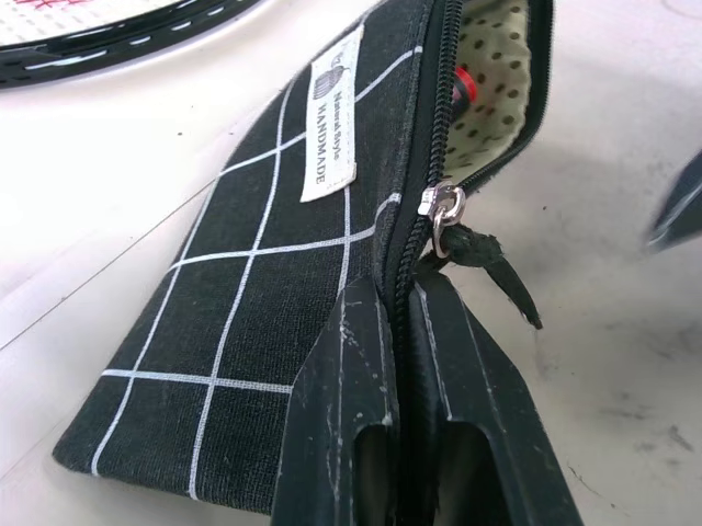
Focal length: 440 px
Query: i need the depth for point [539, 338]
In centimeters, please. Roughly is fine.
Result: 16 cm
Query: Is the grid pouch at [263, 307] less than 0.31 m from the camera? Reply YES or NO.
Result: YES
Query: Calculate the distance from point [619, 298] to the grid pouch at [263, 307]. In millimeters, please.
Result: 140 mm
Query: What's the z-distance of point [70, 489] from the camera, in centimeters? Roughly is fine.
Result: 13 cm
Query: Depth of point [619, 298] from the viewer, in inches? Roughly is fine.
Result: 7 in
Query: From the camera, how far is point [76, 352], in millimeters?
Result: 159 mm
